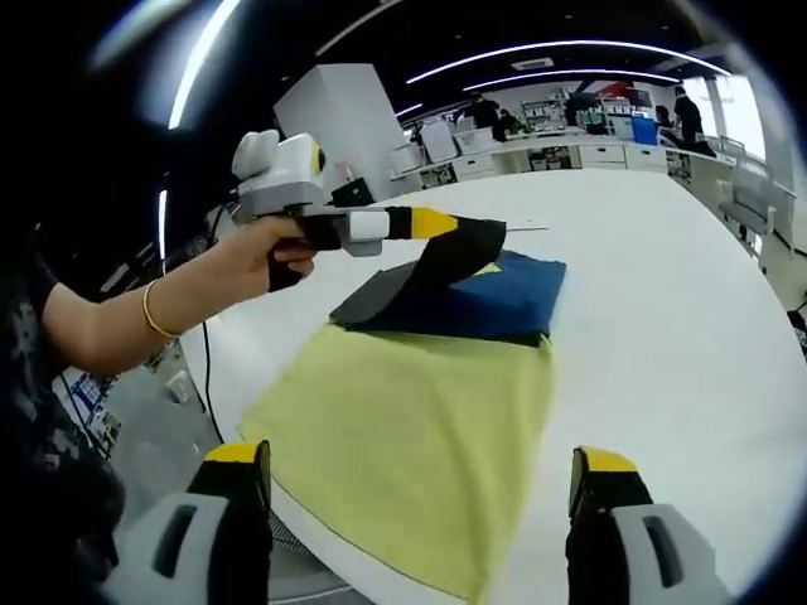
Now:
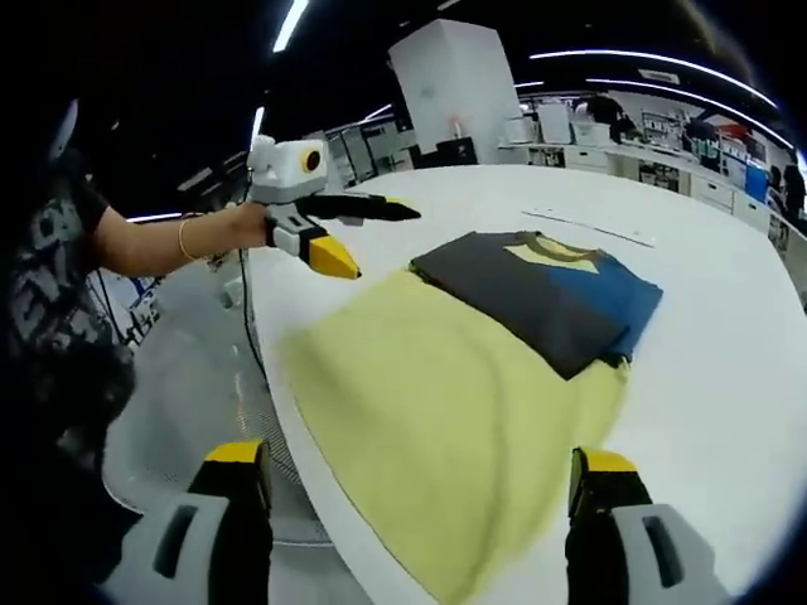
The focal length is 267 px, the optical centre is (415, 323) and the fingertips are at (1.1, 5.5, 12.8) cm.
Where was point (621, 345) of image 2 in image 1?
[536, 324]
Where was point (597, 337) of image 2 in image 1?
[512, 325]
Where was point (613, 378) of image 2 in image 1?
[536, 357]
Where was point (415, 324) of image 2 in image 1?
[349, 370]
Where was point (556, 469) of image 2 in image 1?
[511, 449]
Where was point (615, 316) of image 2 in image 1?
[525, 301]
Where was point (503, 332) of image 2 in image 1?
[427, 347]
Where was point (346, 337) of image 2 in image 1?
[293, 401]
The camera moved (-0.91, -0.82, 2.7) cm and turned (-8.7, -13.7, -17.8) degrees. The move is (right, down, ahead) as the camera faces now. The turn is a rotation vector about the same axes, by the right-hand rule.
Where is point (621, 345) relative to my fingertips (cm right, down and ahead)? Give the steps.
In image 1: (536, 324)
Lens distortion: too large to triangulate
Depth ≈ 19.1 cm
Right of the camera ≈ 18.8 cm
Down from the camera ≈ 2.0 cm
From the fingertips = (right, down, depth) - fingertips = (18.8, 2.0, 19.1) - (1.1, 5.5, 12.8) = (17.7, -3.5, 6.3) cm
If I closed now, would that point be between the fingertips? no
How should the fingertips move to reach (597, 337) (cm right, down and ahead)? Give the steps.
In image 1: (512, 325)
Lens distortion: too large to triangulate
Depth ≈ 21.1 cm
Right of the camera ≈ 17.2 cm
Down from the camera ≈ 1.3 cm
From the fingertips = (right, down, depth) - fingertips = (17.2, 1.3, 21.1) - (1.1, 5.5, 12.8) = (16.1, -4.2, 8.3) cm
If I closed now, would that point be between the fingertips? no
